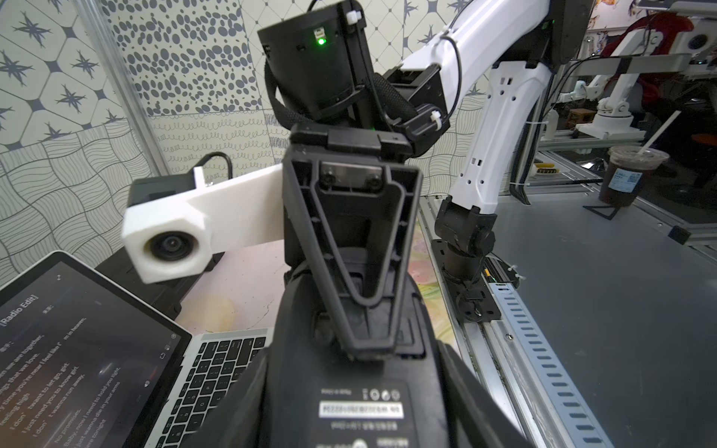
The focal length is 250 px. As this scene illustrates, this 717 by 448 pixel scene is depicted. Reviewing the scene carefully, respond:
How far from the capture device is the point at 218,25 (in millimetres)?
568

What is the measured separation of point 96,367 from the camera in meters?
0.29

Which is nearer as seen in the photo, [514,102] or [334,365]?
[334,365]

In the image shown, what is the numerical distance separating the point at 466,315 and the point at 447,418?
1.227ft

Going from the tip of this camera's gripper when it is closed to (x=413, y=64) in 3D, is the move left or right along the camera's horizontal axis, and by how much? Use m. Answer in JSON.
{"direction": "right", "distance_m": 0.057}

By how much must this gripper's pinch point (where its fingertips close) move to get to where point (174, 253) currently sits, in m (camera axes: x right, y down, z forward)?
(-0.089, -0.034, 0.030)

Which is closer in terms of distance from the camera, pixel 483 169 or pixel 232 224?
pixel 232 224

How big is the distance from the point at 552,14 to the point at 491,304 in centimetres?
37.4

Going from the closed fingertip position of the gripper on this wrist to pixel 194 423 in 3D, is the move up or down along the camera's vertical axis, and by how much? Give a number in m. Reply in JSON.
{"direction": "down", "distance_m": 0.186}

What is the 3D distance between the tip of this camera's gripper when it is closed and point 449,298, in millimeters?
403

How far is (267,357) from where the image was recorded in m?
0.09

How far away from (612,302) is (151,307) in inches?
28.75

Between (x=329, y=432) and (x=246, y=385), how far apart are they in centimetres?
2.7

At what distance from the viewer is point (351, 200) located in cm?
11.4

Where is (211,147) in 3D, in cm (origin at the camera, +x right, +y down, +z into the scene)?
(-40.3, -18.7, 71.6)

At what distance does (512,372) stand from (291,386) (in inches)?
15.20

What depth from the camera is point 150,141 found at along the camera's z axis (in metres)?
0.71

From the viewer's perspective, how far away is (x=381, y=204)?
117mm

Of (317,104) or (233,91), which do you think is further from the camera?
(233,91)

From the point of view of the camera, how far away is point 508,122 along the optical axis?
0.34m

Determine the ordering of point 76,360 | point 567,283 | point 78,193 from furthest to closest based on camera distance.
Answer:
point 78,193 → point 567,283 → point 76,360

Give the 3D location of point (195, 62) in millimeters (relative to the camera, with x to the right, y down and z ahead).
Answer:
(-385, -354, 613)

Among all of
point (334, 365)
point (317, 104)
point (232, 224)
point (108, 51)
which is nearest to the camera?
point (334, 365)

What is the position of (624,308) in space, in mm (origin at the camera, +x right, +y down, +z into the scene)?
(438, 138, 406)

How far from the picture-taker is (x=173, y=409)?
1.060ft

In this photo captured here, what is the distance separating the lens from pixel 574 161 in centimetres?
95.9

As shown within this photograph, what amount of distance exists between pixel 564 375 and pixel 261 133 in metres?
0.76
